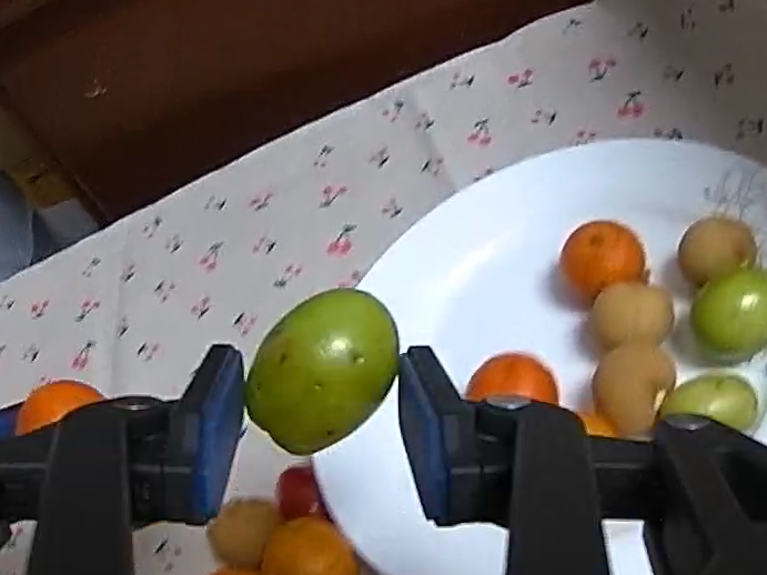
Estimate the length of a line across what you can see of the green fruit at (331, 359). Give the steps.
True size ≈ 3.2 cm
Edge pixels: (264, 432), (383, 305)
Size in pixels = sqrt((383 - 264)^2 + (432 - 305)^2) = 174 px
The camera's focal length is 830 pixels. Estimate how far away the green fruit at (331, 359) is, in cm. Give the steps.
Distance = focal length * true size / size in pixels = 830 * 3.2 / 174 = 15.3 cm
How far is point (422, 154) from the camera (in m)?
0.414
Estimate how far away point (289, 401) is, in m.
0.141
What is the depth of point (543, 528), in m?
0.069
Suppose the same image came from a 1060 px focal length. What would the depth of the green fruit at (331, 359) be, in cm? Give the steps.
Distance = focal length * true size / size in pixels = 1060 * 3.2 / 174 = 19.5 cm
